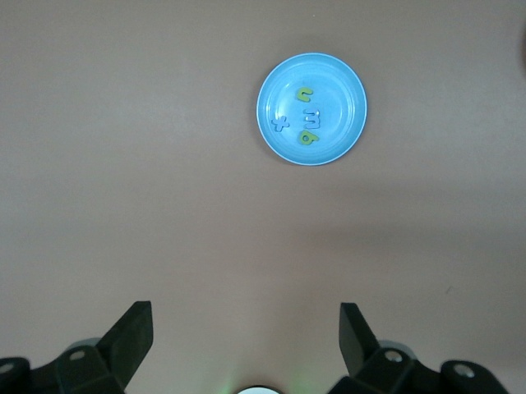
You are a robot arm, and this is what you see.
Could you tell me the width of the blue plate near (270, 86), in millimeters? around 200 mm
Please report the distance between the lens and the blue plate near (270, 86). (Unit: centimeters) around 58.3 cm
